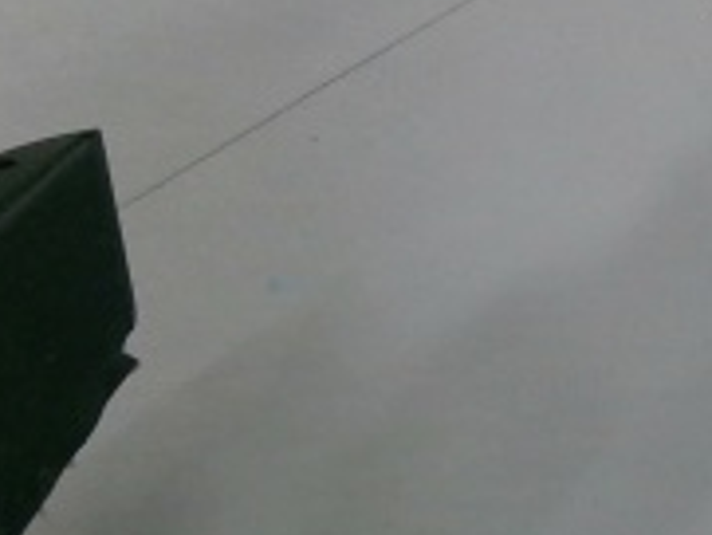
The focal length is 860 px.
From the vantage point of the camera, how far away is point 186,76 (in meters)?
0.145

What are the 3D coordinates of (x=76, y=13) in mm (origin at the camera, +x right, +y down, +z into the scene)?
(-46, -43, 150)

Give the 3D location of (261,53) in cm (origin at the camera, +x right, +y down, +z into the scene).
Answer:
(-1.5, -3.6, 14.7)

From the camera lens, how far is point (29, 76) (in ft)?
0.479

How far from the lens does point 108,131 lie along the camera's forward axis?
0.465 feet

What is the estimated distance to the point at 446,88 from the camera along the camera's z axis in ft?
0.471

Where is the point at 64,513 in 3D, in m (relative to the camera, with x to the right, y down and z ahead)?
(-0.038, 0.032, 0.121)

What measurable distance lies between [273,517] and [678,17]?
109mm

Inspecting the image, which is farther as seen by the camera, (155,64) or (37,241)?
(155,64)

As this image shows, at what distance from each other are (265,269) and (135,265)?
19 mm

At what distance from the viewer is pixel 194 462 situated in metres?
0.123

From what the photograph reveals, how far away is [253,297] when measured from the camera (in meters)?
0.131

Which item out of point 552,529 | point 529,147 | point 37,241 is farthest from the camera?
point 529,147

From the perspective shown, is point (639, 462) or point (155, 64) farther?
point (155, 64)

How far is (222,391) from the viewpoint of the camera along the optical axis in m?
0.126

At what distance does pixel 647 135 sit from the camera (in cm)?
13.9

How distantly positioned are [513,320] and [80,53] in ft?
0.273

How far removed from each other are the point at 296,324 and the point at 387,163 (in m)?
0.030

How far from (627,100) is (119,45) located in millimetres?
86

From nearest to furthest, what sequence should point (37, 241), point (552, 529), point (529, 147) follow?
1. point (37, 241)
2. point (552, 529)
3. point (529, 147)

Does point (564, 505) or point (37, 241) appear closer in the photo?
point (37, 241)

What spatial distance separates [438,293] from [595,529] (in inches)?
1.62

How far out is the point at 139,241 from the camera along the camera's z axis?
0.442 ft
